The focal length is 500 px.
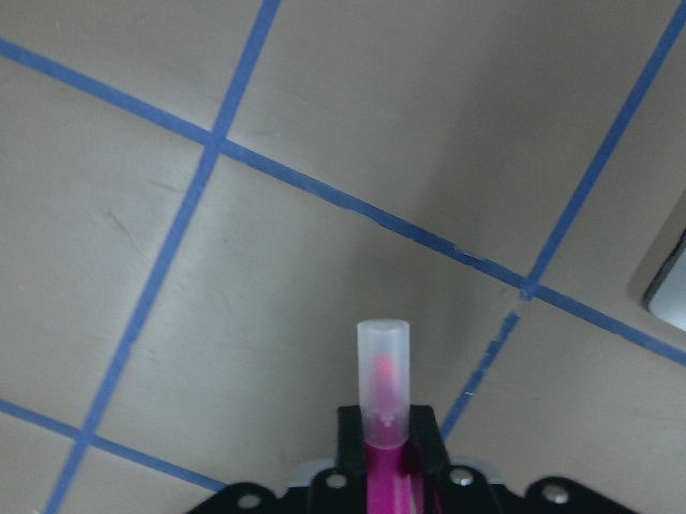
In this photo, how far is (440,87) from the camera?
1.061ft

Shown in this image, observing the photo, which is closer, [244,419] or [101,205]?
[101,205]

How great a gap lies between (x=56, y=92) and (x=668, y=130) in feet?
1.326

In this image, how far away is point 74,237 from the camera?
338mm

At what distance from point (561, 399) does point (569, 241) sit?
0.125 metres

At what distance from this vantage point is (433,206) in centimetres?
34.1

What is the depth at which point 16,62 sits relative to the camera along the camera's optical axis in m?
0.311

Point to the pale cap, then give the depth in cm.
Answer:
(384,376), 15.0 cm

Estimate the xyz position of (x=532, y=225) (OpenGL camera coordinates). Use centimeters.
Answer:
(12.9, 2.1, -34.7)

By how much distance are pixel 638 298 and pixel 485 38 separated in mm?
213

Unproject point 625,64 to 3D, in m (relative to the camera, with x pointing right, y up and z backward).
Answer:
(0.182, 0.125, -0.323)

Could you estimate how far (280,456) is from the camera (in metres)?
0.384

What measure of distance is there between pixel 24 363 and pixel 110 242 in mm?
115

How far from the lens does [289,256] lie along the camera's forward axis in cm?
34.7

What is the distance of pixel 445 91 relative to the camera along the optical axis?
0.324 meters

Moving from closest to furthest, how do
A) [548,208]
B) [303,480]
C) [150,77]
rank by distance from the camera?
[303,480]
[150,77]
[548,208]

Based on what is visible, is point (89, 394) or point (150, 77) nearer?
point (150, 77)

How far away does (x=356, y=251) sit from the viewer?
1.139 feet
